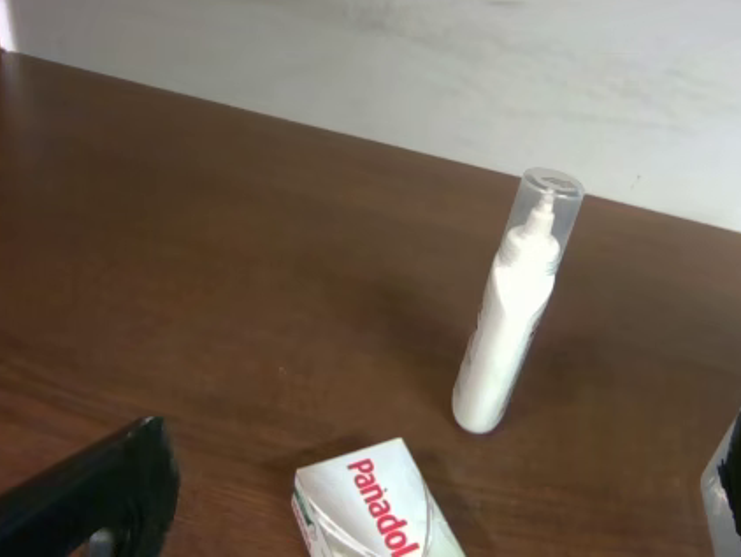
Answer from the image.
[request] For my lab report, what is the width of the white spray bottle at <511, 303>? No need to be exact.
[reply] 0.03 meters
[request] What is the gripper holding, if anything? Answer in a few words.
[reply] Nothing visible
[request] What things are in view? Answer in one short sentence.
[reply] A white bottle with a clear cap and a Panadol box are on a brown table, with dark gripper parts at the left and right edges.
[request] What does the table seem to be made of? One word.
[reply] Wood
